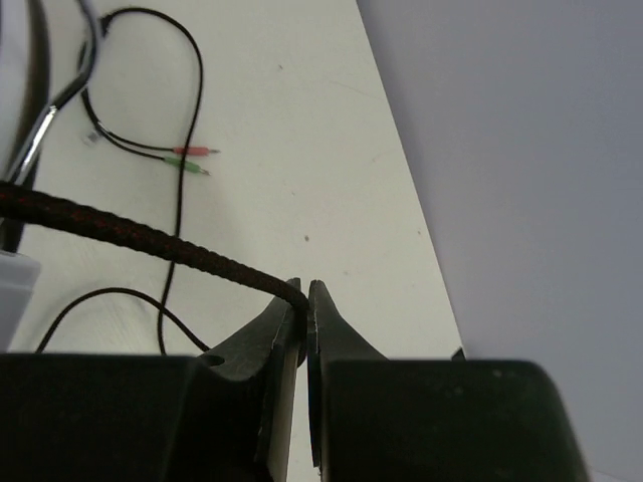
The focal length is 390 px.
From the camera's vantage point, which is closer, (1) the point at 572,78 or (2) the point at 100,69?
(2) the point at 100,69

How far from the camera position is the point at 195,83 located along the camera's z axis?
0.408m

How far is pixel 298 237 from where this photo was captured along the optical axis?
47.2 centimetres

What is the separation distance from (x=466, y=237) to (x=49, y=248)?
19.97 inches

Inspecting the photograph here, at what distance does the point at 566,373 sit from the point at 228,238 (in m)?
0.488

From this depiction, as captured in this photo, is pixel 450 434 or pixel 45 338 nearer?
pixel 450 434

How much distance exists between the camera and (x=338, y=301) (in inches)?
19.71

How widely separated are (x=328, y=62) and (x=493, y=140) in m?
0.236

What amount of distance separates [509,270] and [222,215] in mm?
394

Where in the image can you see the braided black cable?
[131,236]

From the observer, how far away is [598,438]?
1.766ft

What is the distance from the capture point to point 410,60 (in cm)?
54.0

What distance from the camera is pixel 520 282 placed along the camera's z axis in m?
0.539

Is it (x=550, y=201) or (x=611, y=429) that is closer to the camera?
(x=550, y=201)

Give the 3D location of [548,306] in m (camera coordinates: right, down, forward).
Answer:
(0.303, 0.080, 0.522)

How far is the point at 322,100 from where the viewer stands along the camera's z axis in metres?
0.506

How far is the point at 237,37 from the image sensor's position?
43.9 cm

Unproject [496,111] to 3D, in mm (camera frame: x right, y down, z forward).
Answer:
(215, -166, 480)
